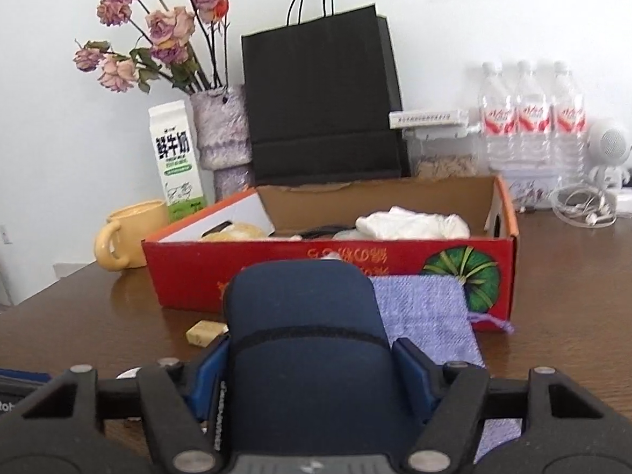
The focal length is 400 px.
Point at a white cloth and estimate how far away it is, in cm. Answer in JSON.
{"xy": [397, 224], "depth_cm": 34.9}
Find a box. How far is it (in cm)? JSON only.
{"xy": [192, 273], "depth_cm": 34.3}
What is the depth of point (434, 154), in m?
0.583
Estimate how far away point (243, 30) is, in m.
0.709
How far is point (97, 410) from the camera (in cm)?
7.0
